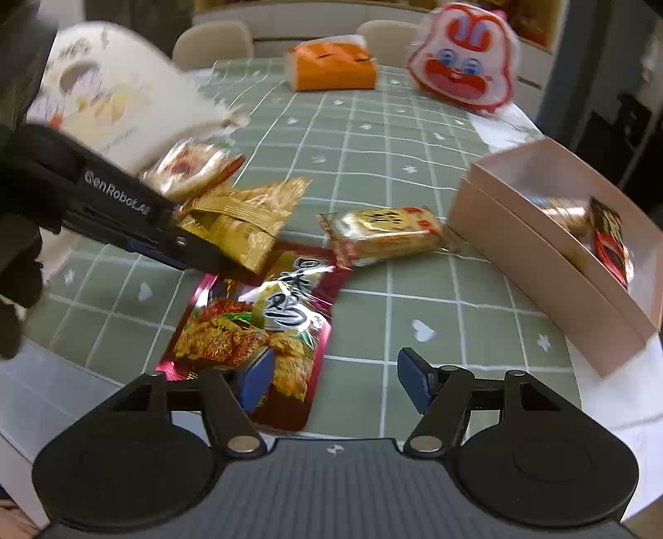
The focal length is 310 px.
Prompt: Quick one: point x=548, y=395 nearer the lens than point x=187, y=125? True or false?
Response: True.

Prompt: How far away does point x=182, y=287 sit from the point where this was shot (cm)? No need to be exact.
Response: 21

Prompt: How far is point x=543, y=167 from me, looking through this camera (cm)? No need to be exact.
Response: 30

Prompt: How far away from the viewer does point x=244, y=430 sit (cm)? No need to be exact.
Response: 6

Prompt: From the camera, how far is point x=518, y=375 (cm)? No need to be exact.
Response: 8

Prompt: What's the range from the camera to point x=119, y=108 (cm)? No need to be exact.
Response: 24

Prompt: Kindly provide the distance between point x=182, y=287 and point x=119, y=108. I need it in cm. No need to be exact.
Response: 24

Prompt: How far is point x=244, y=430 from point x=187, y=125 (cm)? No need to be exact.
Response: 38

